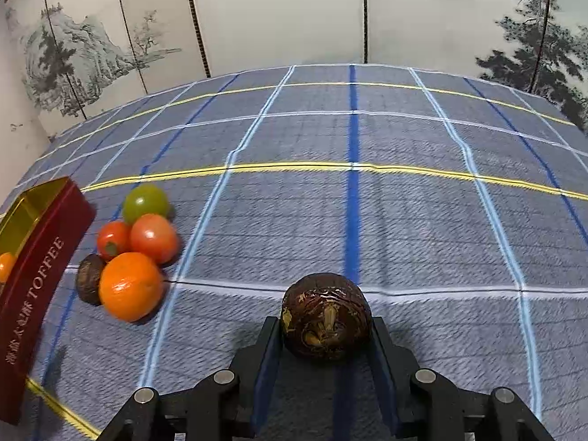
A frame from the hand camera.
Is the dark wrinkled fruit at <326, 316> thinner than 7.2 centimetres in width? Yep
quick one: in the image, would the green tomato at <145, 199> go down or up to get to the dark wrinkled fruit at <326, 316>? Down
For the green tomato at <145, 199> to end up horizontally centred in the image, which way sideways does it need to move? Right
If the dark wrinkled fruit at <326, 316> is the reference, is the green tomato at <145, 199> closer to the camera or farther away? Farther
On screen, must the orange fruit at <130, 282> move down or up to reach the green tomato at <145, 199>? Up
To get to the dark wrinkled fruit at <326, 316> in this view, which way must the green tomato at <145, 199> slide, left or right? Right
